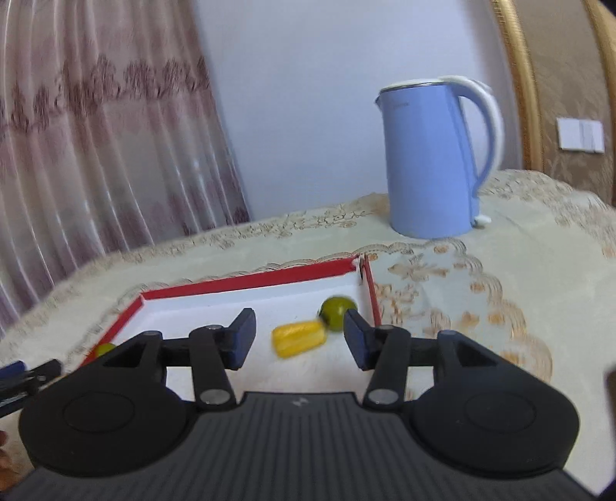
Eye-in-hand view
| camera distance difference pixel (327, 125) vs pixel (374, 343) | 98 cm |
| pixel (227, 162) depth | 136 cm |
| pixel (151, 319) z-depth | 36 cm |
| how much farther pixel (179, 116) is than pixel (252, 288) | 78 cm |
